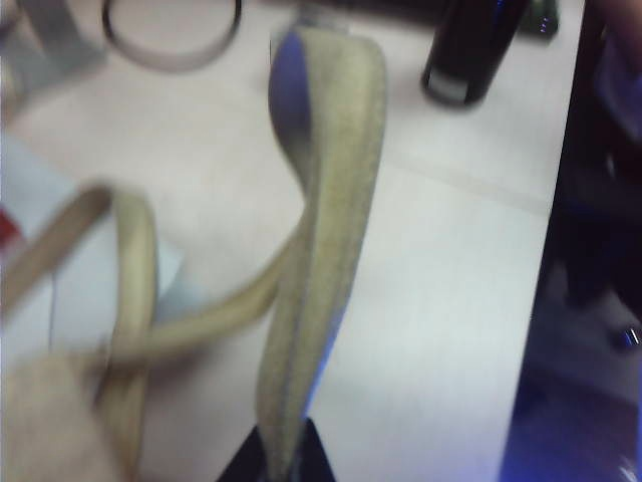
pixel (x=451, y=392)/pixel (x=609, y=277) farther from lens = Pixel (x=609, y=277)
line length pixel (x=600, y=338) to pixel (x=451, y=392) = 96.3 centimetres
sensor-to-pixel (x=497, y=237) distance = 40.9 centimetres
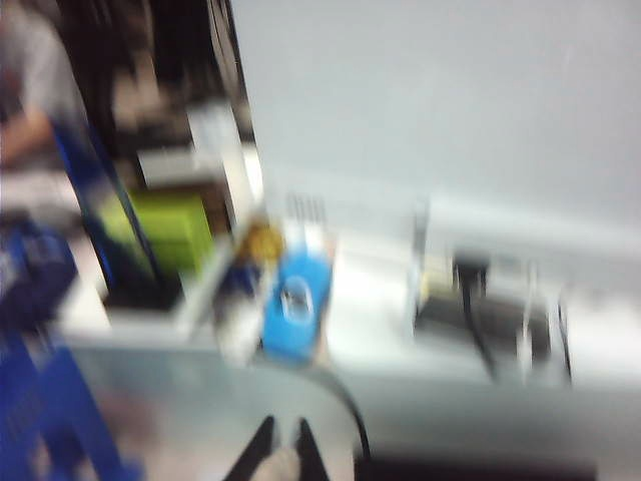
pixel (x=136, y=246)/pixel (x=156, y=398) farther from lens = Pixel (x=136, y=246)
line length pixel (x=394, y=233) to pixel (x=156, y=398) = 33.7 centimetres
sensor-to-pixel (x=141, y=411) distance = 52.6 centimetres
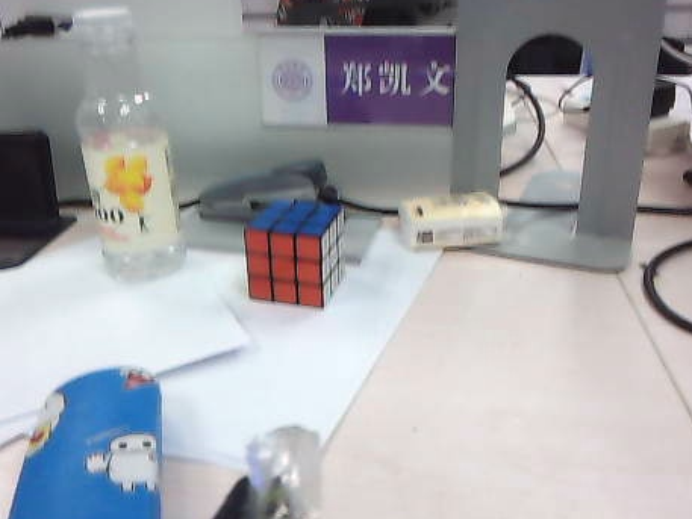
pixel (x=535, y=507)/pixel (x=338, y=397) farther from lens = Pixel (x=338, y=397)
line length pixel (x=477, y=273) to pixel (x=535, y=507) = 23.2 centimetres
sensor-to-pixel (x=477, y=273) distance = 53.5 centimetres
